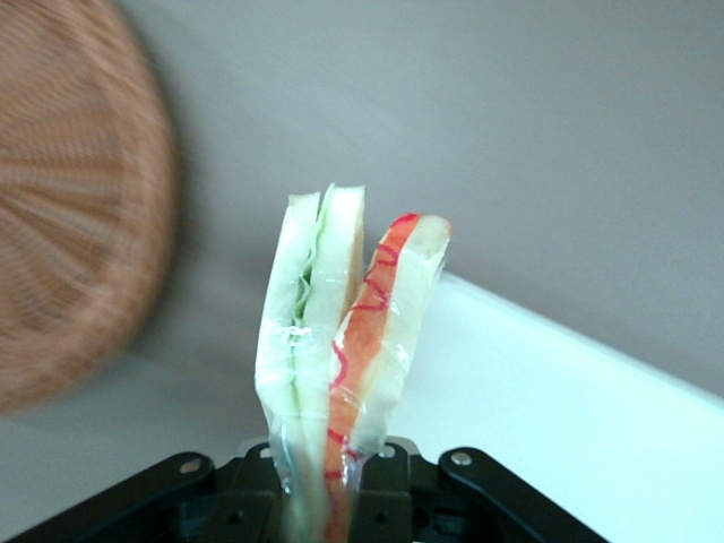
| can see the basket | Yep. |
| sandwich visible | Yep. |
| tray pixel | (x=543, y=420) |
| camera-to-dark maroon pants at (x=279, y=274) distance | Not visible. |
